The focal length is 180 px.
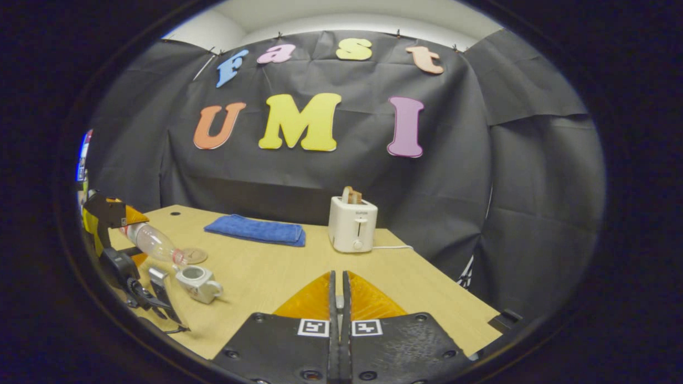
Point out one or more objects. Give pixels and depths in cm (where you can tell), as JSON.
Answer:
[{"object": "white toaster", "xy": [351, 223], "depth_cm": 52.3}, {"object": "teapot", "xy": [198, 281], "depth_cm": 17.5}, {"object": "tilted bottle", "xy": [150, 242]}, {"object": "folded blue cloth", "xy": [257, 230], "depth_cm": 57.6}, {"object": "coaster", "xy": [194, 255], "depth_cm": 32.2}, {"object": "wooden table", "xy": [273, 273], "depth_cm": 36.0}]

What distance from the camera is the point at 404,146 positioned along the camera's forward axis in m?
0.694

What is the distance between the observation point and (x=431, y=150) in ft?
2.255

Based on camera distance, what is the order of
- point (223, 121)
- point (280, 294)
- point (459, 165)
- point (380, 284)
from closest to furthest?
1. point (280, 294)
2. point (380, 284)
3. point (459, 165)
4. point (223, 121)

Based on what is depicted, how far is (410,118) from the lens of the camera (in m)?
0.676

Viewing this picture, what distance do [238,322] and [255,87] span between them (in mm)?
1068

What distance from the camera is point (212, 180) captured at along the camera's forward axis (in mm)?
763

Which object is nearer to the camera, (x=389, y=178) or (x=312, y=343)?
(x=312, y=343)

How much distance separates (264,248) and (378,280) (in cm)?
34.3

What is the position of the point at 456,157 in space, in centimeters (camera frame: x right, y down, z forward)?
(49.2, -17.5, 66.0)

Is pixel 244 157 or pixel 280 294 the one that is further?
pixel 244 157

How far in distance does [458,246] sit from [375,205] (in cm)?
44.8

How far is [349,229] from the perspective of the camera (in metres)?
0.525

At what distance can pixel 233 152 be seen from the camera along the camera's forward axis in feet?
2.483

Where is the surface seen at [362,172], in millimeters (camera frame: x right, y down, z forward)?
(85, -93, 742)

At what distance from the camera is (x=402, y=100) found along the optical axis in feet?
2.199

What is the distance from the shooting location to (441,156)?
67.9cm

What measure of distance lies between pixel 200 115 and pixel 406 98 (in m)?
1.081
